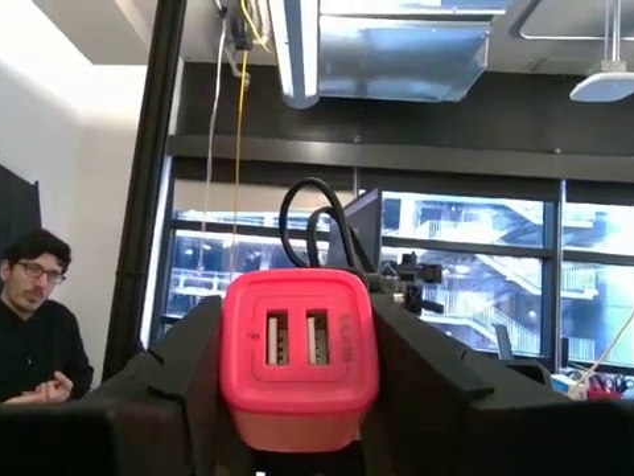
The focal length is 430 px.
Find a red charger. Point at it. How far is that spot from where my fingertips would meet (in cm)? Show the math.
Where the fingertips would meet: pixel (300, 311), depth ≈ 10.9 cm
Red charger: pixel (299, 381), depth ≈ 8.7 cm
Forward = object depth - fingertip depth = 8.7 - 10.9 = -2.2 cm
Right of the fingertips ≈ -0.2 cm
Down from the fingertips ≈ 1.1 cm
Straight-line distance = √(forward² + right² + down²) = √((-2.2)² + (-0.2)² + 1.1²) = 2.5 cm
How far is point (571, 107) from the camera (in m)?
2.941
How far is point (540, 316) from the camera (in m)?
2.967
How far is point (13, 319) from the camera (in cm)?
123.9
